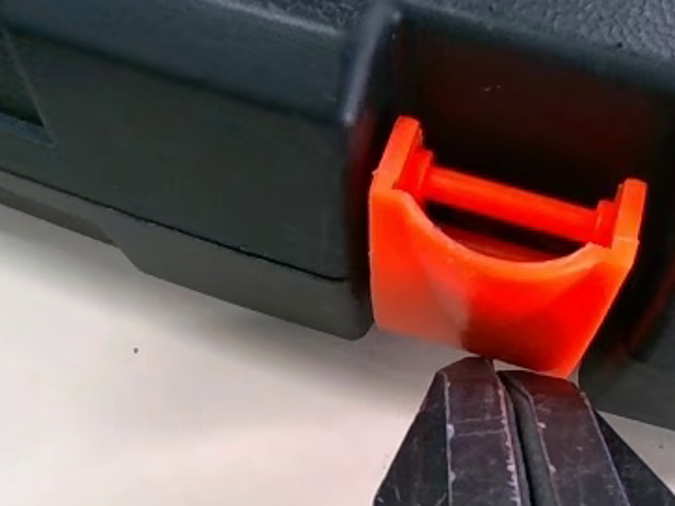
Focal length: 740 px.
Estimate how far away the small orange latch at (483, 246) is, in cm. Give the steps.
Real size: about 2.4 cm
Opposite edges: (371, 216), (620, 284)
Size in pixels = sqrt((620 - 371)^2 + (284 - 216)^2) = 258 px
Depth = focal length * real size / size in pixels = 740 * 2.4 / 258 = 6.9 cm
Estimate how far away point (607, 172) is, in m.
0.070
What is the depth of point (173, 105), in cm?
6.5
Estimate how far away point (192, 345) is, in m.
0.119
